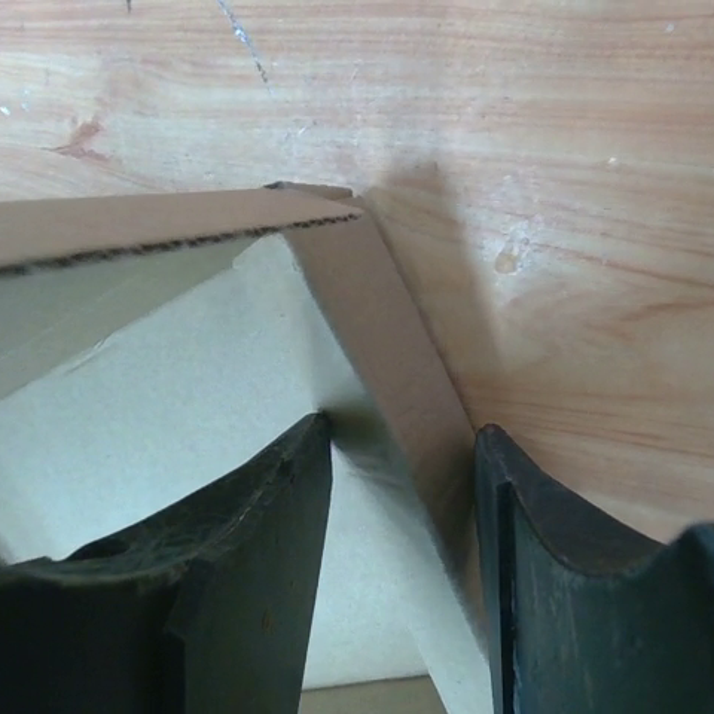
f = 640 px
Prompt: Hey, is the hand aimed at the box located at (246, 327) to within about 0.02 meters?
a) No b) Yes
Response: a

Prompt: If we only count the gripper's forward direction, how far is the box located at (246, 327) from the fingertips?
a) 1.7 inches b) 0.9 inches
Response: b

